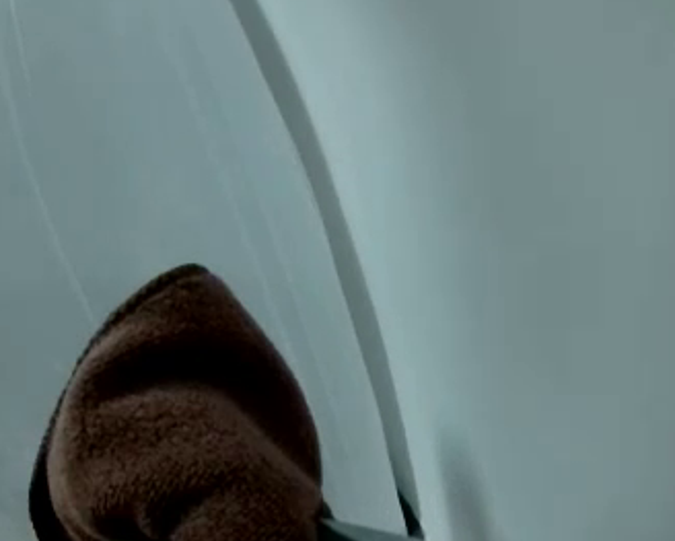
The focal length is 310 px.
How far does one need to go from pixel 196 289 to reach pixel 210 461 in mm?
53

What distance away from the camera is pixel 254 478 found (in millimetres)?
67

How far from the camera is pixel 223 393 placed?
0.278 ft

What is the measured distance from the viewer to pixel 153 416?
0.067 meters

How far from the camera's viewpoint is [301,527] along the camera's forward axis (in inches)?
2.54

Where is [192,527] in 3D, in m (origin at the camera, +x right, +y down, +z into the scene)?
(-0.036, 0.064, 0.055)

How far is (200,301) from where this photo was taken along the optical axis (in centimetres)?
9.0

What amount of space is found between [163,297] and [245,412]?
45 millimetres

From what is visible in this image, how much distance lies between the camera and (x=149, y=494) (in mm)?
53

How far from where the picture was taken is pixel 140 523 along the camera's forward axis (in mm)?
51

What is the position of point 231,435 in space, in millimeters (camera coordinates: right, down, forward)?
(-28, 44, 73)

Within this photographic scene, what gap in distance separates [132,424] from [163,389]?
0.045 ft

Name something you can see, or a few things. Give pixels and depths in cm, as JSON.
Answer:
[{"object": "brown fleecy cloth", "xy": [184, 435], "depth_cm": 6.6}]

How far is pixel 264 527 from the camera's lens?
0.059 metres
